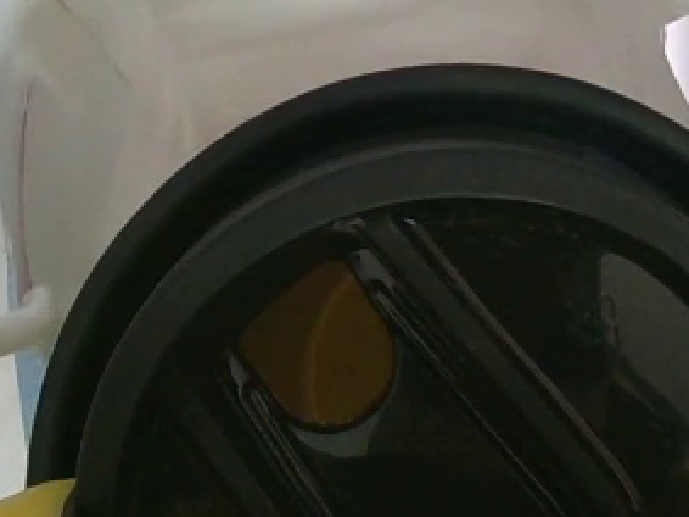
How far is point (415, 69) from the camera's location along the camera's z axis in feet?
0.323

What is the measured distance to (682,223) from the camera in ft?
0.286

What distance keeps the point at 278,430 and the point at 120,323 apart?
2.1cm

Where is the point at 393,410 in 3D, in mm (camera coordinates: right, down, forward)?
(5, 14, 93)

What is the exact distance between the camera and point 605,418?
0.091 metres

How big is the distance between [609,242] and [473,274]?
13mm

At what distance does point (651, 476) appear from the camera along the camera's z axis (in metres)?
0.090

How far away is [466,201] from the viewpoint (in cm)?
8.8

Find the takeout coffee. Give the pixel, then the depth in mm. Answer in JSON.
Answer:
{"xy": [473, 457], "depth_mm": 93}

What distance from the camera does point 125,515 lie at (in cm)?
9.0

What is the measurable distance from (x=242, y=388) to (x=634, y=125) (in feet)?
0.153

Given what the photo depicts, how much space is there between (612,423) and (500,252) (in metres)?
0.020

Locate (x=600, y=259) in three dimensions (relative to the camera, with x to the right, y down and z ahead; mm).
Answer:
(24, 0, 90)

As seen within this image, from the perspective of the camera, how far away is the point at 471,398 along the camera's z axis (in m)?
0.092

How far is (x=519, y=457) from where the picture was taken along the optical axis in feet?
0.301
